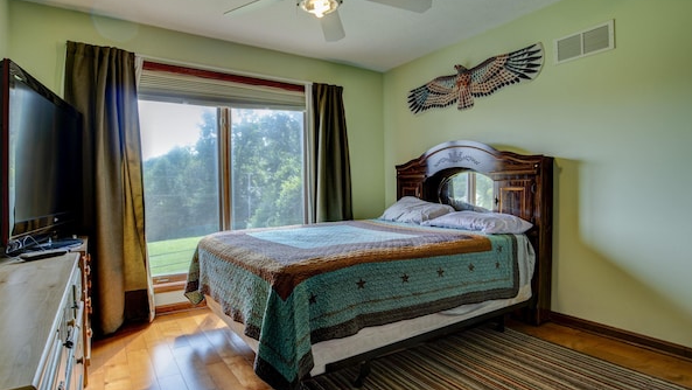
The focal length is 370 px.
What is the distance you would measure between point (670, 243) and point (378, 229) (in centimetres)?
197

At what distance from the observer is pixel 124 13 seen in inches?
116

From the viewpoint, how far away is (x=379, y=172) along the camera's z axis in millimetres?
4715

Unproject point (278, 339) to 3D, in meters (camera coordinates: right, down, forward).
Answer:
(-0.31, 0.66, 1.68)

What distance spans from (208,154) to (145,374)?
2.02 metres

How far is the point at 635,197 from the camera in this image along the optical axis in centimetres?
259

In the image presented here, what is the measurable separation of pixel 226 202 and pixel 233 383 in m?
1.92

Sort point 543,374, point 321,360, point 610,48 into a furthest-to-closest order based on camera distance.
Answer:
point 610,48 > point 543,374 > point 321,360

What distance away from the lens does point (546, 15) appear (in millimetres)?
3031

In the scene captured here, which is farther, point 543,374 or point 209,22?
point 209,22

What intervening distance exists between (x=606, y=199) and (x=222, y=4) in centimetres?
323

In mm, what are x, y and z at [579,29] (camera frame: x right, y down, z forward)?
(1777, -1260, 2845)

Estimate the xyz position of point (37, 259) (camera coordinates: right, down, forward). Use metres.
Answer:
(-1.42, 0.30, 1.65)

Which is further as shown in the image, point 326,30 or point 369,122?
point 369,122

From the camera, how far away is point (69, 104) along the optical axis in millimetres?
2605

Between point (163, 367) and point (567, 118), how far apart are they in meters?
3.43

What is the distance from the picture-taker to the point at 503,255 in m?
2.71

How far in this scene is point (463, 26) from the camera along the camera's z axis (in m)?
3.34

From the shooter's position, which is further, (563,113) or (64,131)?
(563,113)

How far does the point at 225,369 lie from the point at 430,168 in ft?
8.77

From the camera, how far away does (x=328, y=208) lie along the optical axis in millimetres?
4114

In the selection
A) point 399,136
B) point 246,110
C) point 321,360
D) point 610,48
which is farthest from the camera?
point 399,136

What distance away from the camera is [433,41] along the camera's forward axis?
146 inches
